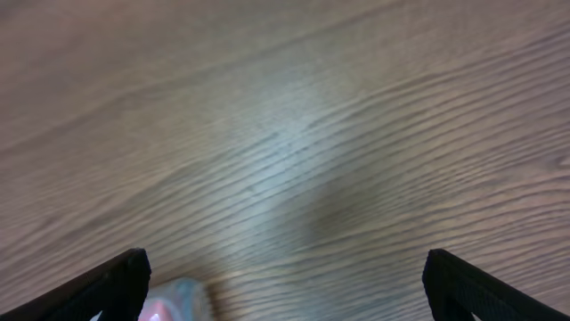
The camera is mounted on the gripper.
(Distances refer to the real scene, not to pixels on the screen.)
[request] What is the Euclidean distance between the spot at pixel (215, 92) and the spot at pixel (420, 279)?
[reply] 28.1cm
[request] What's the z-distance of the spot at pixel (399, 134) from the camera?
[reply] 28.9cm
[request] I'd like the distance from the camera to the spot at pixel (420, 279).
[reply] 28.0cm
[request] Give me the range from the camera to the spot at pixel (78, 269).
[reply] 31.4cm
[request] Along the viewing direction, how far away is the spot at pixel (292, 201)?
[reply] 29.6cm
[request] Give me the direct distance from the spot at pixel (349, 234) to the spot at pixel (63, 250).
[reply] 31.2cm
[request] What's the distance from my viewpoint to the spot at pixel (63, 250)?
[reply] 31.7cm
